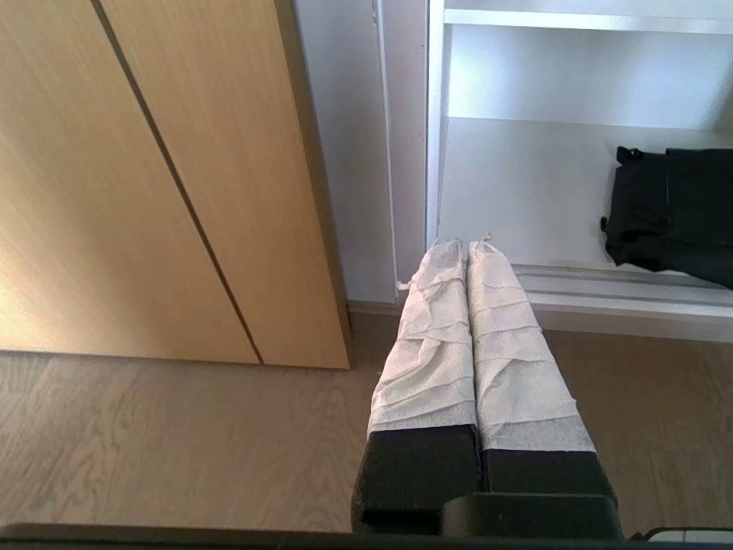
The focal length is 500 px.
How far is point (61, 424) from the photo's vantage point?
88.2cm

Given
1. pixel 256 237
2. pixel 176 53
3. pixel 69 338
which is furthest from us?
pixel 69 338

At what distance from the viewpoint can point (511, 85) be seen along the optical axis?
117.3 centimetres

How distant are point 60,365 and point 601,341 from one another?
1.001 m

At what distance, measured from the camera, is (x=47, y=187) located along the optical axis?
61.9cm

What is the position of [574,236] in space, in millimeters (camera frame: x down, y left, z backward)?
(-77, -416, -955)

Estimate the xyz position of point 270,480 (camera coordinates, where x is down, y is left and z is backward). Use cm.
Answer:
(31.5, 14.5, -77.2)

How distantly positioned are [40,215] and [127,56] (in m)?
0.291

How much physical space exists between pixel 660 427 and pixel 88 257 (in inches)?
35.67

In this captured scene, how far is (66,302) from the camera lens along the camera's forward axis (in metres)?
0.810

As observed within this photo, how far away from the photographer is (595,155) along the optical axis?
3.678 feet

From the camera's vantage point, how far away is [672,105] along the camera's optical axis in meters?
1.132

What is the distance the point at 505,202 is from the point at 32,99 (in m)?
0.804

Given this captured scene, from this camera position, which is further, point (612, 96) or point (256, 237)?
point (612, 96)

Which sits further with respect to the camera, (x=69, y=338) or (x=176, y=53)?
(x=69, y=338)

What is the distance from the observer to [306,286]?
2.320 ft

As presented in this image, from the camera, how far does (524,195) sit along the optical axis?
1043 mm

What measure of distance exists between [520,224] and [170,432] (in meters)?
0.743

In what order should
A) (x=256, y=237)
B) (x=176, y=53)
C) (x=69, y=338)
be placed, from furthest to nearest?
(x=69, y=338) → (x=256, y=237) → (x=176, y=53)

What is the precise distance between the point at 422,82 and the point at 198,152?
268mm

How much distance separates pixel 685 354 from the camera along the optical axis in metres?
0.854

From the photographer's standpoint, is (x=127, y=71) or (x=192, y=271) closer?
(x=127, y=71)

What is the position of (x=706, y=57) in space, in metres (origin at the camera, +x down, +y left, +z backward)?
(-0.484, -0.757, -1.036)
